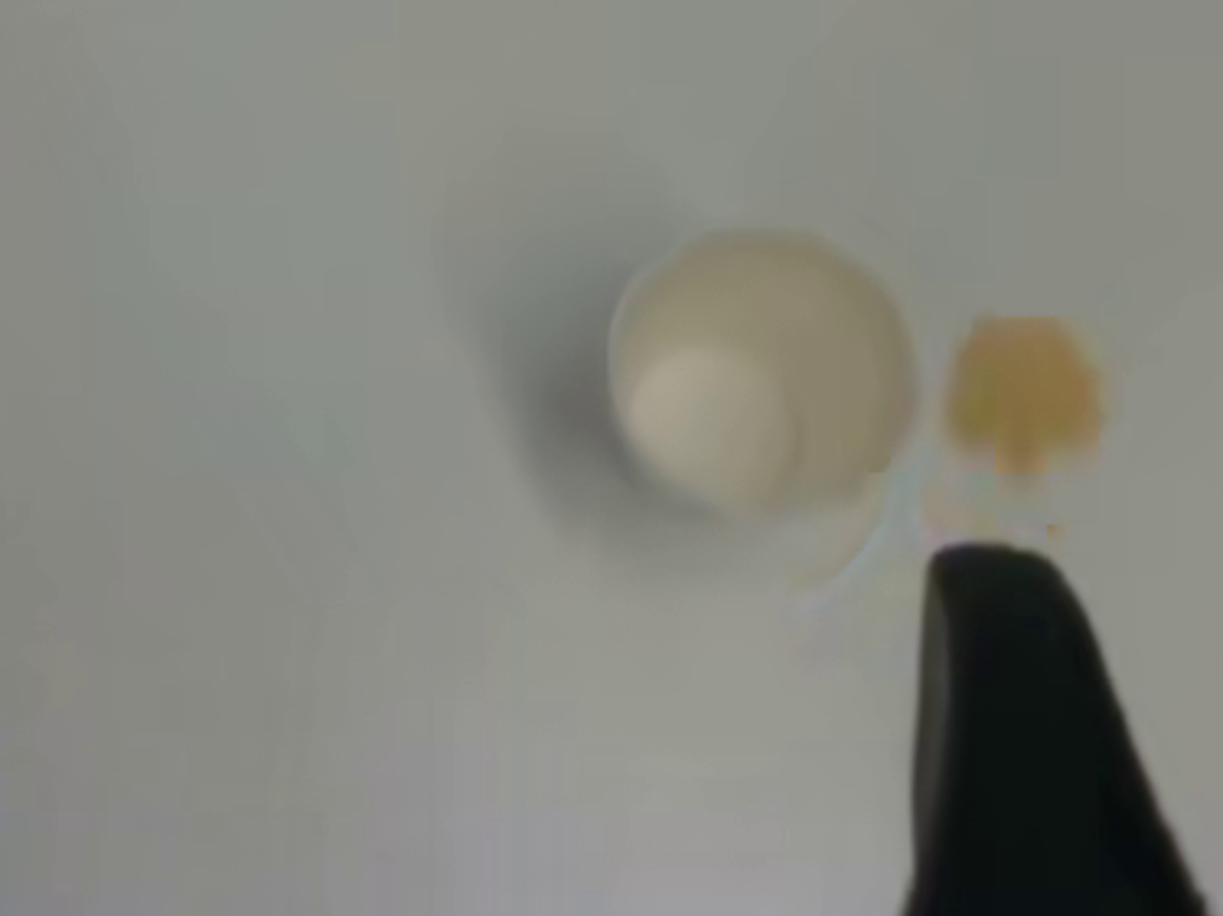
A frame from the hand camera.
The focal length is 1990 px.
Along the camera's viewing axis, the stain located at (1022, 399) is 692 mm out.
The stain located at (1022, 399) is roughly 56 mm across.
